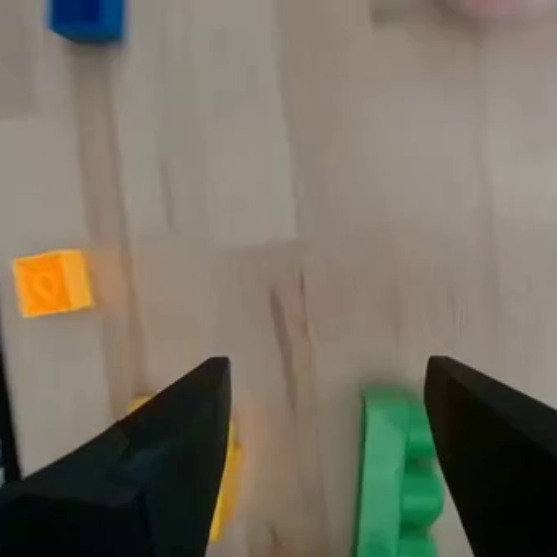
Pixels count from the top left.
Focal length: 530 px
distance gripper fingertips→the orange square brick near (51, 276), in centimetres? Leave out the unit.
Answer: 21.9
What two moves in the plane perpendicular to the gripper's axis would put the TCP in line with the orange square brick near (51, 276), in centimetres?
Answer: left by 13.5 and down by 3.4
